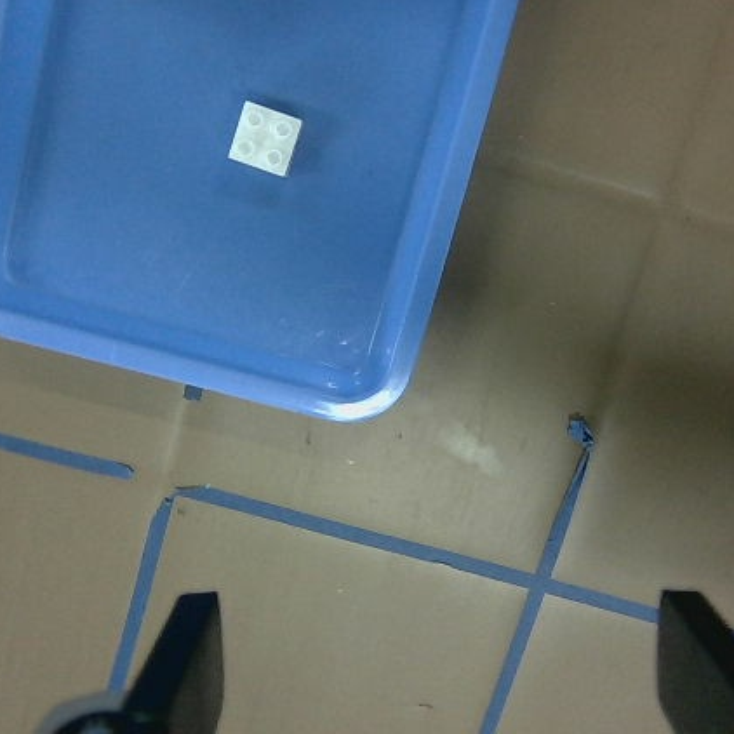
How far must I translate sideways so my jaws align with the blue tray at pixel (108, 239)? 171 mm to the left
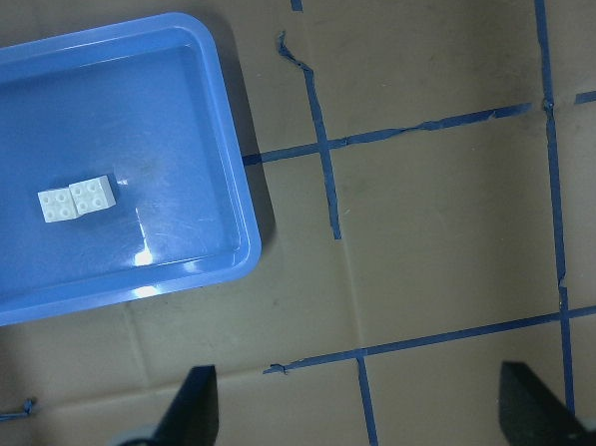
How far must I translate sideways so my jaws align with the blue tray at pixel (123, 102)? 213 mm to the left
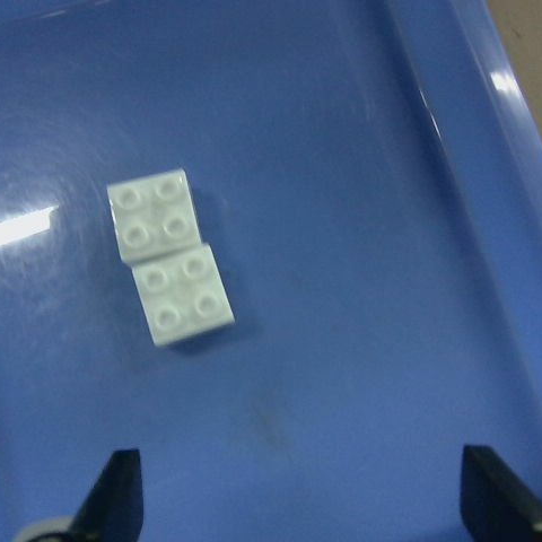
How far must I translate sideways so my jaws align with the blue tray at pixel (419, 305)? 56 mm to the right
